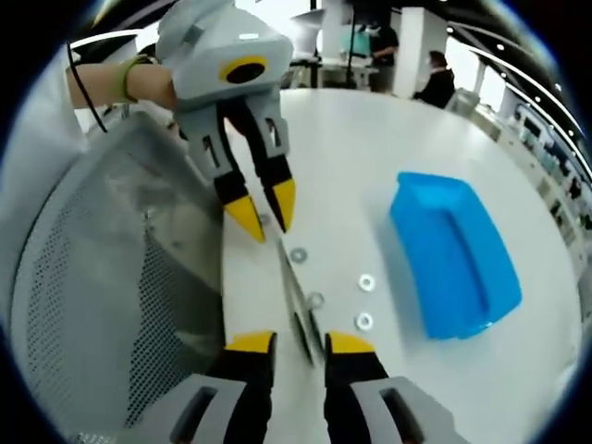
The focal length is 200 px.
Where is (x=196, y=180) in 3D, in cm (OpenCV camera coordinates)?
(-12.1, -6.7, 20.5)

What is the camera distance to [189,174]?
19.5 centimetres

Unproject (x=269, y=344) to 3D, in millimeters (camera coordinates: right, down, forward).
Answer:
(-14, 53, 86)

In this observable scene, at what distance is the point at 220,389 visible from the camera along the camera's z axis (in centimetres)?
4.6

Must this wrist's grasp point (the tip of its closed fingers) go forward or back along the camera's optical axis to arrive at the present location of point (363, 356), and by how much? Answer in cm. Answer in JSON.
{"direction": "back", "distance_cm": 5.4}

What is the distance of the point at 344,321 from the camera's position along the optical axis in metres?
0.152

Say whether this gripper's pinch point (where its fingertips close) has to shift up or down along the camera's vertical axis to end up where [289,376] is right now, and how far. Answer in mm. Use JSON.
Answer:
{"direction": "down", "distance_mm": 48}

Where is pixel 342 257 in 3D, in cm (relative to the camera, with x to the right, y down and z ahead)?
(4.3, 2.0, 18.6)

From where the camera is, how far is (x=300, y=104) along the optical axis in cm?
43.8

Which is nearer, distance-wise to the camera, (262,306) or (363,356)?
(363,356)

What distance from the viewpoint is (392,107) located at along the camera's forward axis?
47.4 centimetres

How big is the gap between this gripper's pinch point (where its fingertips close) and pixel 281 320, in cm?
3.4

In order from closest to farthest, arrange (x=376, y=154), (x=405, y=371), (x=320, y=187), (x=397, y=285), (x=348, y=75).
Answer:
(x=405, y=371) < (x=397, y=285) < (x=320, y=187) < (x=376, y=154) < (x=348, y=75)

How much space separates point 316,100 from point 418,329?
58.0 cm

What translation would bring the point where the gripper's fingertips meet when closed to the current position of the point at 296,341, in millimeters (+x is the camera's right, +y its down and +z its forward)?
(-6, 23, 18)

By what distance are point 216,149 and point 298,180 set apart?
13.6 centimetres

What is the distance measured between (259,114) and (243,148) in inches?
7.58

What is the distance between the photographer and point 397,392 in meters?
0.042

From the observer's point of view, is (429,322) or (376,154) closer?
(429,322)

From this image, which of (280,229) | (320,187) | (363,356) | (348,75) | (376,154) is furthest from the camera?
(348,75)

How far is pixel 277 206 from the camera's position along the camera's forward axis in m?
0.167

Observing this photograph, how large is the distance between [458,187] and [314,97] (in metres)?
0.490

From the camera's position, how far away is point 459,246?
0.609 feet

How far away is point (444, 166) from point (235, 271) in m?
0.403

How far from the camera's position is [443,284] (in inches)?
4.80

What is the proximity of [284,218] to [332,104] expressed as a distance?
0.456m
